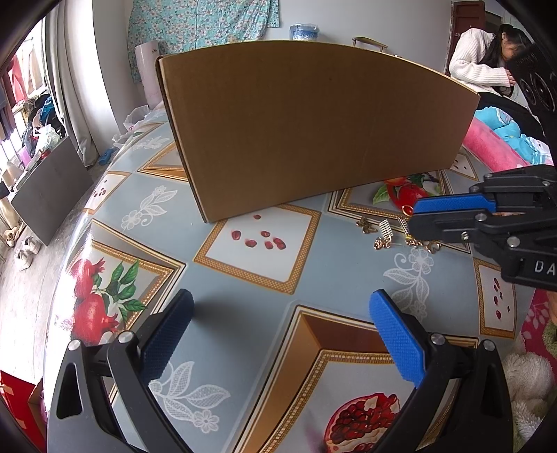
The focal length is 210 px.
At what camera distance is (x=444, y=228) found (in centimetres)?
9.4

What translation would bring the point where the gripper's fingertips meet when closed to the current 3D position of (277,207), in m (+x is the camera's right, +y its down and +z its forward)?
(-0.001, -0.055, 0.028)

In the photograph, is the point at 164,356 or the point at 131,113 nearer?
the point at 164,356

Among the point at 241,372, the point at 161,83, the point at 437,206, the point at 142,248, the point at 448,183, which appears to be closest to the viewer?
the point at 161,83

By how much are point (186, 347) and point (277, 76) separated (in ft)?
0.482

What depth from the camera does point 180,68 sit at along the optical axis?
6.5 cm

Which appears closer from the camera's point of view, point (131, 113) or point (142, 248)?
point (142, 248)

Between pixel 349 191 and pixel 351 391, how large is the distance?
147mm

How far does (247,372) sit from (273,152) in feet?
0.400

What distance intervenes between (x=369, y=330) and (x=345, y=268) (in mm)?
41

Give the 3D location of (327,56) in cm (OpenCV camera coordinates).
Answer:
(2.4, -9.0, 7.8)

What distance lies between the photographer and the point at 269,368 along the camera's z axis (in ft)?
0.303

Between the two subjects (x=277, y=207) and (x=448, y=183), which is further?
(x=448, y=183)

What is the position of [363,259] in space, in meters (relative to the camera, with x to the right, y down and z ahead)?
(0.055, 0.016, 0.131)

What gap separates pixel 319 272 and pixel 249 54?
123 mm

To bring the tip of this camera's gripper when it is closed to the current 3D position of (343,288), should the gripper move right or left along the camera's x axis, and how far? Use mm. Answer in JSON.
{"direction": "right", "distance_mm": 38}

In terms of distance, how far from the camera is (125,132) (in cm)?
117.6

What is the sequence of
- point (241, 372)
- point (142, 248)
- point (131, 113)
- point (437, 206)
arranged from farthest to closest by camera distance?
1. point (131, 113)
2. point (142, 248)
3. point (437, 206)
4. point (241, 372)

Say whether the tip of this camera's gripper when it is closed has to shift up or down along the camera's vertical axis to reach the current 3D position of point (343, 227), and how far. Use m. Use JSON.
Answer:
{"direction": "up", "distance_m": 0.040}

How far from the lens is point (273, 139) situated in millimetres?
113

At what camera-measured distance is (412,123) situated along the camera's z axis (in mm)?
130

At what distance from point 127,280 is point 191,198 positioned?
8.5cm

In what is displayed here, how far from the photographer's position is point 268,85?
8.6 centimetres

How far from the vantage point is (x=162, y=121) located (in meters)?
0.297

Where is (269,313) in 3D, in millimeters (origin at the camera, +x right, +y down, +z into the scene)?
(-5, 43, 111)

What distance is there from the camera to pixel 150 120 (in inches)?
12.31

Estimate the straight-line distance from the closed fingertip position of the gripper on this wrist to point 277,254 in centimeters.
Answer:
2.3
